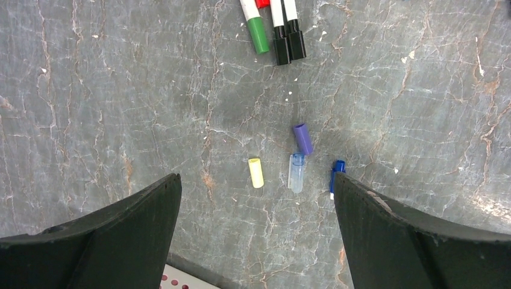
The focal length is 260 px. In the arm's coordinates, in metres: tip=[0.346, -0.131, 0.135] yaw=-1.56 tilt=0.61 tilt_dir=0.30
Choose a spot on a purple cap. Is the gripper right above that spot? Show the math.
Purple cap: pixel (300, 129)
Spot straight below the gripper: (280, 127)
Error right in the image ≈ 0.021 m
Error up in the image ≈ 0.002 m
Image right, in the arm's axes = (cos(yaw), sin(yaw)) = (cos(-1.56), sin(-1.56)) = (0.011, -1.000)
Image up, in the arm's axes = (-sin(yaw), cos(yaw)) = (1.000, 0.011)
Move = error right × image right + error up × image up = 0.021 × (0.011, -1.000) + 0.002 × (1.000, 0.011) = (0.002, -0.021) m
Goal = tip + move = (0.346, -0.131) + (0.002, -0.021) = (0.348, -0.152) m
Length of the move = √(0.002² + (-0.021)²) = 0.021 m
Lined up (within 0.02 m)? 0.021 ≥ 0.02, so no
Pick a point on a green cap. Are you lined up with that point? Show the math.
Green cap: pixel (254, 23)
Spot straight below the gripper: (280, 127)
Error right in the image ≈ -0.023 m
Error up in the image ≈ 0.096 m
Image right, in the arm's axes = (cos(yaw), sin(yaw)) = (cos(-1.56), sin(-1.56)) = (0.011, -1.000)
Image up, in the arm's axes = (-sin(yaw), cos(yaw)) = (1.000, 0.011)
Move = error right × image right + error up × image up = -0.023 × (0.011, -1.000) + 0.096 × (1.000, 0.011) = (0.096, 0.024) m
Goal = tip + move = (0.346, -0.131) + (0.096, 0.024) = (0.442, -0.107) m
Length of the move = √(0.096² + 0.024²) = 0.099 m
Lined up (within 0.02 m)? 0.099 ≥ 0.02, so no
